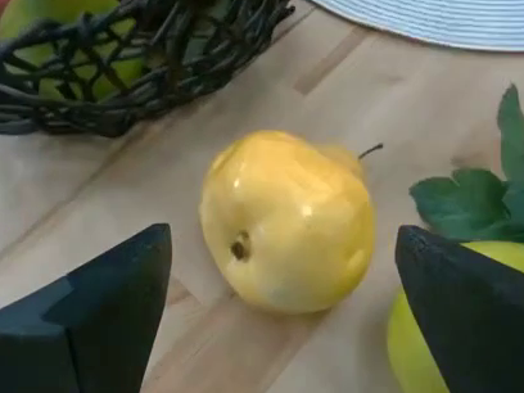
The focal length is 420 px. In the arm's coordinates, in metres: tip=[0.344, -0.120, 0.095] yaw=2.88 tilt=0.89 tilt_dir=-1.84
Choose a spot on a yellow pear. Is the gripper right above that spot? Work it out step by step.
Yellow pear: at (290, 236)
Spot straight below the gripper: (272, 301)
Error right in the picture ≈ 0.007 m
Error up in the picture ≈ 0.020 m
Picture right, in the arm's axes = (cos(yaw), sin(yaw)) = (cos(2.88), sin(2.88)) = (-0.966, 0.259)
Picture up, in the arm's axes = (-sin(yaw), cos(yaw)) = (-0.259, -0.966)
Move = error right × picture right + error up × picture up = 0.007 × (-0.966, 0.259) + 0.020 × (-0.259, -0.966) = (-0.012, -0.018) m
New position = tip + move = (0.344, -0.120) + (-0.012, -0.018) = (0.332, -0.138) m
Distance to move = √((-0.012)² + (-0.018)²) = 0.022 m
Lined up (within 0.02 m)? 0.022 ≥ 0.02, so no
